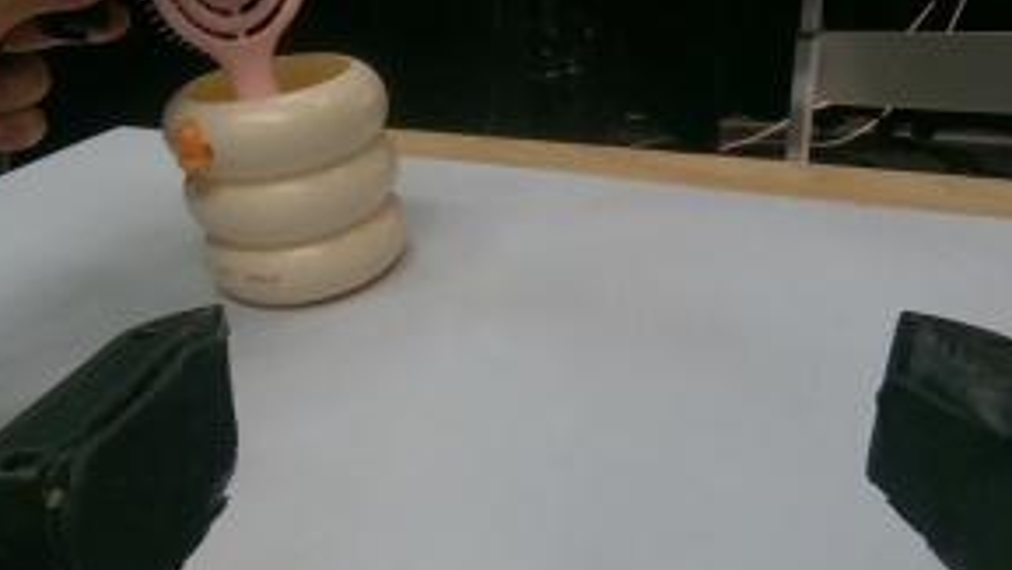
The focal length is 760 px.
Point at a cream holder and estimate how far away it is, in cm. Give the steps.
Location: (288, 159)
Edge pixels: (186, 205), (394, 156)
Size in pixels = √((394 - 186)² + (205 - 156)²) = 214 px
Physical size ≈ 9.7 cm
Distance from the camera = focal length × physical size / size in pixels = 760 × 9.7 / 214 = 34.4 cm
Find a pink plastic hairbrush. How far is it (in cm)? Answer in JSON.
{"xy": [232, 19], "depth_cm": 31.9}
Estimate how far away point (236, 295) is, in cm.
36.6
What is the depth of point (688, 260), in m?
0.359
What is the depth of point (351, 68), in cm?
34.4
